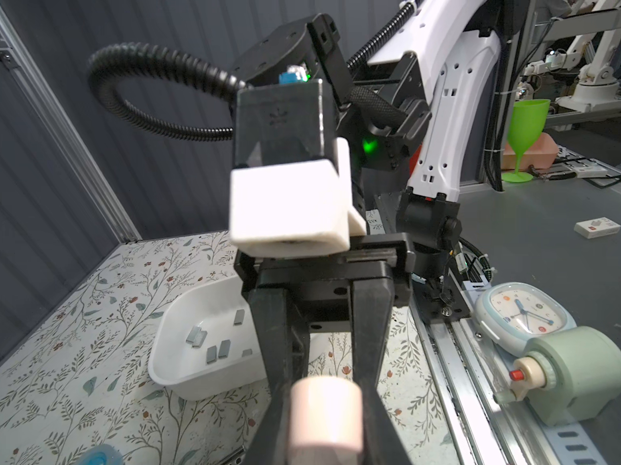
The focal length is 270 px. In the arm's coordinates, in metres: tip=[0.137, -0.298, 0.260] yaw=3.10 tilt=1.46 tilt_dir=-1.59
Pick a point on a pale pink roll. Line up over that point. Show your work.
Pale pink roll: at (327, 399)
Spot straight below the gripper: below the picture
Offset right in the picture ≈ 0.005 m
Offset up in the picture ≈ -0.012 m (as if seen from straight overhead; perspective puts the point's pixel above the landing spot)
Picture right, in the arm's axes = (cos(yaw), sin(yaw)) = (cos(3.10), sin(3.10)) = (-0.999, 0.042)
Picture up, in the arm's axes = (-sin(yaw), cos(yaw)) = (-0.042, -0.999)
Move = offset right · picture right + offset up · picture up = 0.005 · (-0.999, 0.042) + (-0.012) · (-0.042, -0.999) = (-0.004, 0.012) m
Target = tip + move = (0.137, -0.298) + (-0.004, 0.012) = (0.133, -0.286) m
Distance to move = √((-0.004)² + 0.012²) = 0.013 m
Already lined up (within 0.02 m)? 0.013 < 0.02, so yes
